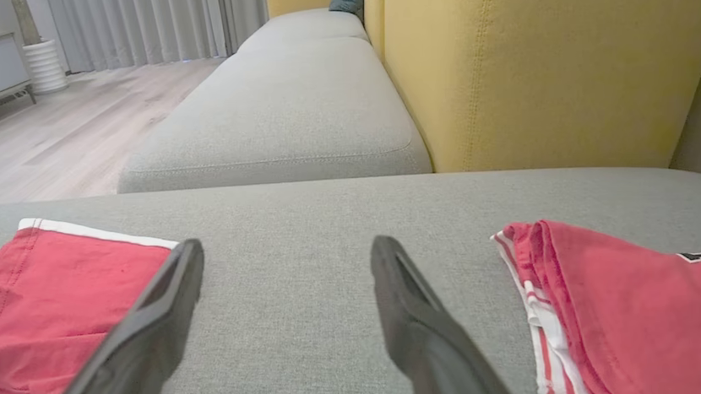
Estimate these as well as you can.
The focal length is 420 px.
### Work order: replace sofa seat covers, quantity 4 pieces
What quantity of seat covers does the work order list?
The work order lists 4 pieces.

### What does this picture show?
A gripper's two dark fingers reach over a grey sofa seat with folded red fabric on either side, with more of the sofa and a room behind.

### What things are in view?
In view are red and white fabric items, a grey and yellow sofa, two gripper fingers, a curtain, a wooden-looking floor and a white ribbed pot.

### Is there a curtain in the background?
Yes, a grey curtain hangs at the back of the room.

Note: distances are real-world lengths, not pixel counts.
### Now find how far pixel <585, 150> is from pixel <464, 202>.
0.281 meters

